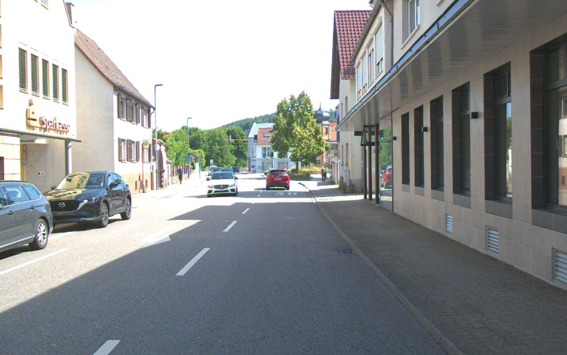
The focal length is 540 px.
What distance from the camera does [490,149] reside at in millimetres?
9336

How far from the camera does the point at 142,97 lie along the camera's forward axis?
43550 millimetres

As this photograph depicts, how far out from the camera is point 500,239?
8397 millimetres

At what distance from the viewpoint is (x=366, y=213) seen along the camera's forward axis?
18.0 meters

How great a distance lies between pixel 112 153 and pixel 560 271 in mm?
30002

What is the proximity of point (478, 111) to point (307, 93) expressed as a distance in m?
66.4

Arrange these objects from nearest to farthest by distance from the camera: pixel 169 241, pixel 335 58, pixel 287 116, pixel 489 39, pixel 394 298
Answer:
pixel 394 298 < pixel 489 39 < pixel 169 241 < pixel 335 58 < pixel 287 116

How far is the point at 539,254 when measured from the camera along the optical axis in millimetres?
7031

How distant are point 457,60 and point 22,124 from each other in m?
16.8

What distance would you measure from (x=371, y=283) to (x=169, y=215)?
44.1 feet

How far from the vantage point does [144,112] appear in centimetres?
4300

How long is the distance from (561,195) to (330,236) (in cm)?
716

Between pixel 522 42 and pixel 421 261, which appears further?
pixel 421 261

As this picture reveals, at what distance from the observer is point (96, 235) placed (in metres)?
14.1

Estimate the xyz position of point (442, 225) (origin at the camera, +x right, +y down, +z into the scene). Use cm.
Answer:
(353, 101, 1192)

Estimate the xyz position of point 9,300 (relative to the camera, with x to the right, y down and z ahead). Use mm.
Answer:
(-3295, 1403, 6548)

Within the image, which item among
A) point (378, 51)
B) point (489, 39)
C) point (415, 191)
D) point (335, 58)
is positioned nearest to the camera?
point (489, 39)

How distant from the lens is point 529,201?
7.50m

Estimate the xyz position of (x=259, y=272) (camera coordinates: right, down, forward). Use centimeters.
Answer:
(-37, 137, 822)

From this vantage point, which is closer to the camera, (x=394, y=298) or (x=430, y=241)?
(x=394, y=298)

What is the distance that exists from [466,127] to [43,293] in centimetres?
747

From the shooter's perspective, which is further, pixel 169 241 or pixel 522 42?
pixel 169 241

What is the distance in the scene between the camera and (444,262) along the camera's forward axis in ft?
27.2
